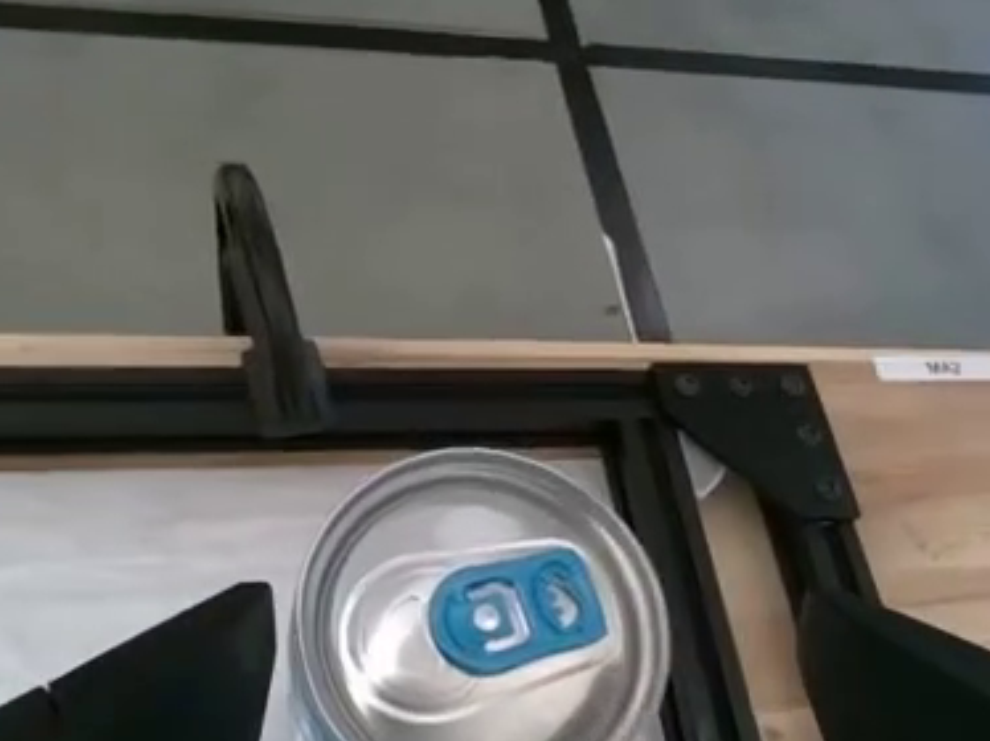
Q1. move needed by the fingertips to reach the can, gripper frame
A rough figure will do.
A1. Left by 9 millimetres, then down by 11 millimetres, then forward by 13 millimetres.

